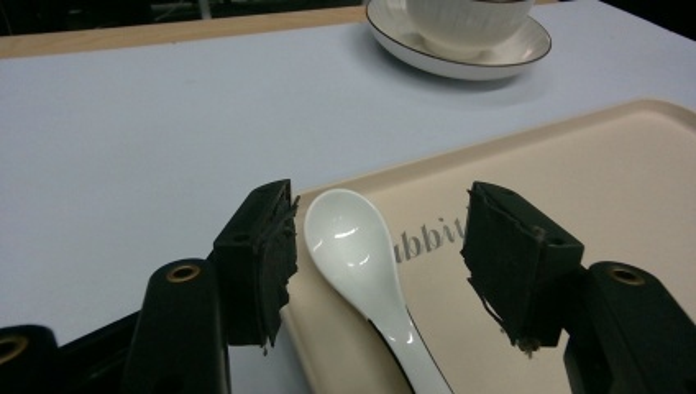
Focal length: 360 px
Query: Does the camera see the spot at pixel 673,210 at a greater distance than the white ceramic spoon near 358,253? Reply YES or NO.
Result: YES.
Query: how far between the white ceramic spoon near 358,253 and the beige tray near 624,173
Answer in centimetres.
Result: About 21.6 cm.
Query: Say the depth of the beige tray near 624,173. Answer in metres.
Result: About 0.258 m.
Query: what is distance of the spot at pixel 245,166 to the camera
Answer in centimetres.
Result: About 23.1 cm.
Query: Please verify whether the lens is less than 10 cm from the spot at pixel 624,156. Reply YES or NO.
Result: NO.
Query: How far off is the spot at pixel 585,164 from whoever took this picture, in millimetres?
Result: About 260 mm.
